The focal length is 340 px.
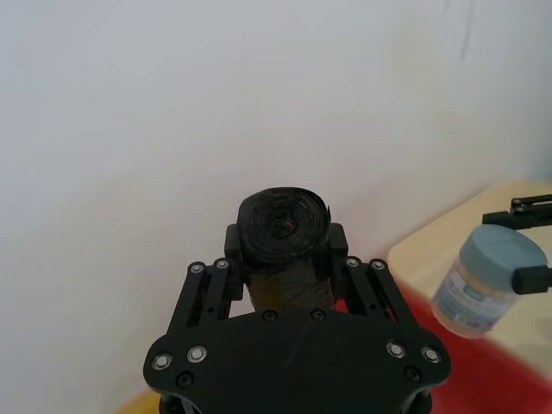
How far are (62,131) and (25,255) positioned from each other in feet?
0.303

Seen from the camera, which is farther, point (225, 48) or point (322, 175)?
point (322, 175)

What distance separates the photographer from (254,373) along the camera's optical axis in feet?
0.305

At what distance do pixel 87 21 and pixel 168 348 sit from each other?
0.228 metres

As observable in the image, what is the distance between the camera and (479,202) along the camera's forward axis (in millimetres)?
587

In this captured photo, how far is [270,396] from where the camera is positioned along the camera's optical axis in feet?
0.284

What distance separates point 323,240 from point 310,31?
9.71 inches

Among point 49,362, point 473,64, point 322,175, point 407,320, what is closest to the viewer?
point 407,320

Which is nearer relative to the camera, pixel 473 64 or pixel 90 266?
pixel 90 266

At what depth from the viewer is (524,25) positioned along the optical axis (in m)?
0.503

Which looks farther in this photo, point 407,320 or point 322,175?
point 322,175

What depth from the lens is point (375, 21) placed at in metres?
0.361

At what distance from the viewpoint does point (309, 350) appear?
0.098m

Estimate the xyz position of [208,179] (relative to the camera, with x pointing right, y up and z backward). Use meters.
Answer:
(-0.061, 0.026, -0.311)

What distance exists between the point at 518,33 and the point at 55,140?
62.0cm

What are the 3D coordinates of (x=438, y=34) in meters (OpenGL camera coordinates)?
(0.203, 0.216, -0.418)

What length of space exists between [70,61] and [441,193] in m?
0.526

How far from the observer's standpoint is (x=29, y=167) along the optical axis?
0.231 meters

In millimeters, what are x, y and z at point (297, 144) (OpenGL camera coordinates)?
(24, 68, -361)

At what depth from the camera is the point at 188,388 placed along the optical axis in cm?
9.1

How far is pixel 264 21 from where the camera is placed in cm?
29.3

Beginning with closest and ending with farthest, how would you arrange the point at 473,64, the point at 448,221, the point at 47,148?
the point at 47,148 → the point at 473,64 → the point at 448,221
